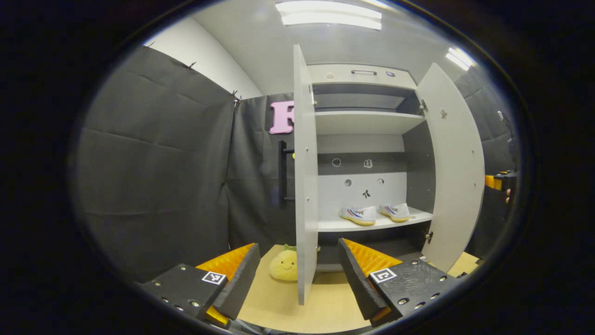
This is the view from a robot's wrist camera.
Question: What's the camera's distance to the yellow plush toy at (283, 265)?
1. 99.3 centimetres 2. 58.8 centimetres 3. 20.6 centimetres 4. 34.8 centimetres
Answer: 2

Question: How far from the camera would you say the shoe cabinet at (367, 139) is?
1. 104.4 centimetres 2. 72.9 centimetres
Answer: 2

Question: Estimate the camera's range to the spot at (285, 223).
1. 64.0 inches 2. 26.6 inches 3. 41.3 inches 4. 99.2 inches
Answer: 3

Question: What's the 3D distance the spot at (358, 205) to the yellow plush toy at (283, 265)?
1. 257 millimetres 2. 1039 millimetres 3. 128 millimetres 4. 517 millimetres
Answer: 4

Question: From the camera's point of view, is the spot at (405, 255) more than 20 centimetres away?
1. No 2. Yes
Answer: 2

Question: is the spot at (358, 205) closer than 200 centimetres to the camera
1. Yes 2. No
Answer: 1

